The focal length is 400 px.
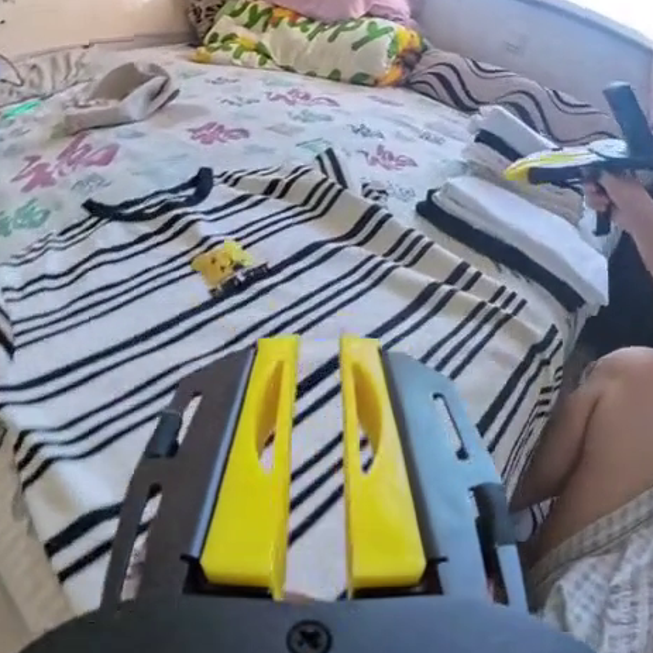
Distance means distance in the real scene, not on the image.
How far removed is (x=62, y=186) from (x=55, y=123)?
1.342ft

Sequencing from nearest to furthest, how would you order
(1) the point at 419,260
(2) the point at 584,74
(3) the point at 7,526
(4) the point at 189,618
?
(4) the point at 189,618, (3) the point at 7,526, (1) the point at 419,260, (2) the point at 584,74

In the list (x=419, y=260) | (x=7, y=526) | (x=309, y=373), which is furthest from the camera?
(x=419, y=260)

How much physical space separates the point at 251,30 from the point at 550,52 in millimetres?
1342

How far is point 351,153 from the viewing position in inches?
31.69

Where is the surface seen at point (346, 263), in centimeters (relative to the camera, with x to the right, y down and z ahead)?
(2.5, -8.0, 50.0)

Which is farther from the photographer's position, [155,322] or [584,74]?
[584,74]

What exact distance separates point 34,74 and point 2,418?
59.66 inches

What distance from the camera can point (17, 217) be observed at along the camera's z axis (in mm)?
502

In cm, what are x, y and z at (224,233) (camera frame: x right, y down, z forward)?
(-13.4, -12.3, 50.6)

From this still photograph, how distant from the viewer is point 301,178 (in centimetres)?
61.5

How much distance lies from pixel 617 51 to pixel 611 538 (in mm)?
1813

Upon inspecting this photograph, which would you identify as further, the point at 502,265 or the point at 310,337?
the point at 502,265

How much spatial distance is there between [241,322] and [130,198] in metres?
0.34

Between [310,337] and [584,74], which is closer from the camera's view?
[310,337]

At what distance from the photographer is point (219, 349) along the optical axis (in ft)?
1.22

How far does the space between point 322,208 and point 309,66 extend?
1.21 m

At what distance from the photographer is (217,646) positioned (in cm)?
4.3

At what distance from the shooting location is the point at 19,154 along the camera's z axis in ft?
2.18

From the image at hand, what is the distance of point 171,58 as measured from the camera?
140.7 centimetres

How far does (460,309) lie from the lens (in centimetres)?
46.6

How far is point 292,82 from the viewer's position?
126.3 centimetres

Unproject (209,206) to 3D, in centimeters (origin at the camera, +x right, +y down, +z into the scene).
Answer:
(-17.1, -17.4, 54.8)
